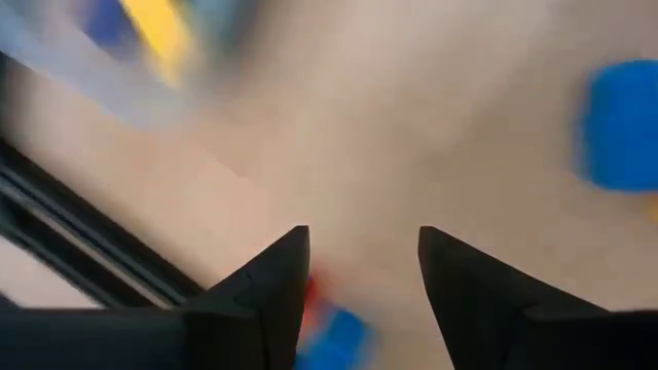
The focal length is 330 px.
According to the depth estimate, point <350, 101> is 205 millimetres from the camera.
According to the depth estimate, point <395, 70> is 193 millimetres from the camera.
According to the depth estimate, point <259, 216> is 248 millimetres from the camera.
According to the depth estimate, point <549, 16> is 167 millimetres from the camera.
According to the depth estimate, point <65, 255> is 287 millimetres from the camera.
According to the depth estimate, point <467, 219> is 211 millimetres from the camera.
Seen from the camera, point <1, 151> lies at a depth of 274 millimetres.
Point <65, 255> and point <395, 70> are 312 millimetres apart.
